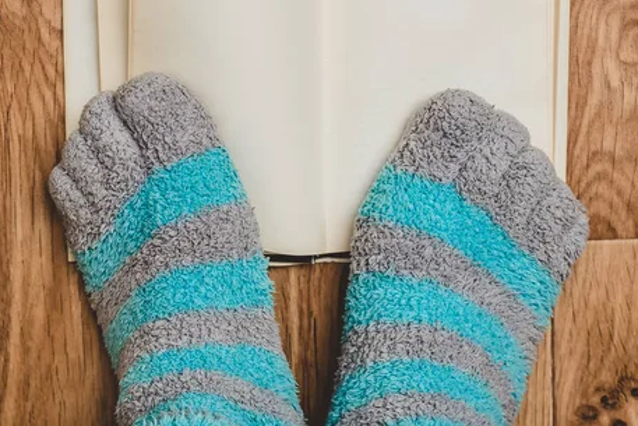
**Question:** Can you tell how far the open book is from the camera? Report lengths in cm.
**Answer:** 70.4

